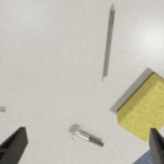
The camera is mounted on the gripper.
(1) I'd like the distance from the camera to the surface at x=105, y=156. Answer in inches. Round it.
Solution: 17 inches.
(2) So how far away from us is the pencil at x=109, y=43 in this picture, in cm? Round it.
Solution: 32 centimetres.
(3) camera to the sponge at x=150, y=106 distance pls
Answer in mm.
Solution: 328 millimetres.
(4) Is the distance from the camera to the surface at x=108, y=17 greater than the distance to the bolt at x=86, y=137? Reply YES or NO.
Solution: NO.
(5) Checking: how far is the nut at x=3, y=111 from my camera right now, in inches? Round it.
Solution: 16 inches.
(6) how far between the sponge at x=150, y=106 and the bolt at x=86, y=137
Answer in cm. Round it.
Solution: 14 centimetres.
